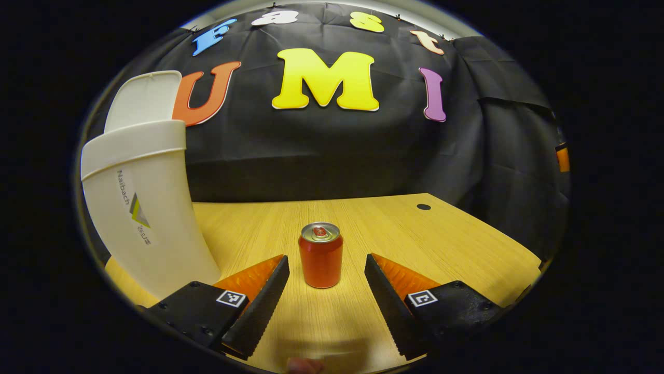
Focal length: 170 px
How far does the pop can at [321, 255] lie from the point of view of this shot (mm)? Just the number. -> 200
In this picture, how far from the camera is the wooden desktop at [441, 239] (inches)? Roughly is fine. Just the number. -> 13
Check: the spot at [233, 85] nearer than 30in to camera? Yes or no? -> yes
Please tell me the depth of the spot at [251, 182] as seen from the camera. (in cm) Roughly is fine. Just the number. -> 51
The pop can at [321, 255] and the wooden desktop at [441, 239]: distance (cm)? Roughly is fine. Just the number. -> 33
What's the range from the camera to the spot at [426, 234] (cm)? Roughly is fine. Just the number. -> 36
